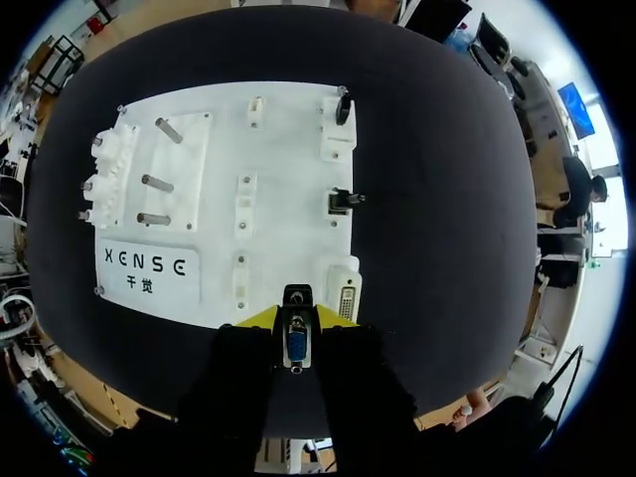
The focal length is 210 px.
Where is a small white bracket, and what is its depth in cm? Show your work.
Pixel: (245, 191)
Edge pixels: (243, 238), (247, 172)
Apparent size = sqrt((247 - 243)^2 + (238 - 172)^2) = 66 px
Actual size ≈ 5.8 cm
Distance from the camera = focal length * actual size / apparent size = 210 * 5.8 / 66 = 18.5 cm
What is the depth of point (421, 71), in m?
0.21
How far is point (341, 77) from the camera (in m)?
0.20
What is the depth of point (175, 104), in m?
0.17
